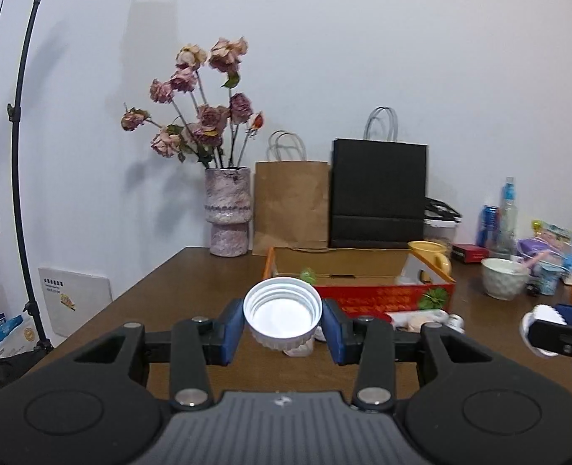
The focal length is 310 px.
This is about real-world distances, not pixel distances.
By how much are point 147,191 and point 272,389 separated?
0.82 meters

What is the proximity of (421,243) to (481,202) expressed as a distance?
1.104 ft

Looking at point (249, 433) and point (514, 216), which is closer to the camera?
point (249, 433)

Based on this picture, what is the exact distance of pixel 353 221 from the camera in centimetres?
80.5

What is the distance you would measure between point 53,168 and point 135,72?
504 millimetres

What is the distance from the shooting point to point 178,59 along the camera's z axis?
64.4 centimetres

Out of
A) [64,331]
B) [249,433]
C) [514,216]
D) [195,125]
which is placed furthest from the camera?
[64,331]

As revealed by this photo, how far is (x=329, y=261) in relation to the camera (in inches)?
27.90

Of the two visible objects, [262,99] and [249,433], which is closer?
[249,433]

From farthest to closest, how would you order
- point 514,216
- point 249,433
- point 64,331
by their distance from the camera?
1. point 64,331
2. point 514,216
3. point 249,433

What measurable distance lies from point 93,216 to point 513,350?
1251mm

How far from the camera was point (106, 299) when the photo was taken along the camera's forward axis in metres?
1.05

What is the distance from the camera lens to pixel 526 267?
549 millimetres

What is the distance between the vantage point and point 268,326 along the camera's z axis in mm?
140

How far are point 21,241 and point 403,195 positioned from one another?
107.8cm

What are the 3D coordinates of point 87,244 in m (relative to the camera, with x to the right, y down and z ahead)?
(-0.750, 0.046, 1.012)

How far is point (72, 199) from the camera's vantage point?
979 mm

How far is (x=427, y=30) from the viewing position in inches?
30.35

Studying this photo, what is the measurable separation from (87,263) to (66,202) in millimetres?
250

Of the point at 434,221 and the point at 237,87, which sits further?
the point at 237,87

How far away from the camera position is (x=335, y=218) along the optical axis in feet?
2.65

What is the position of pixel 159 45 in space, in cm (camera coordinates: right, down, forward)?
(-41.8, -62.0, 84.2)

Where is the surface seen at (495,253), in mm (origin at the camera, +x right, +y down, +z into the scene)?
(602, 61, 755)
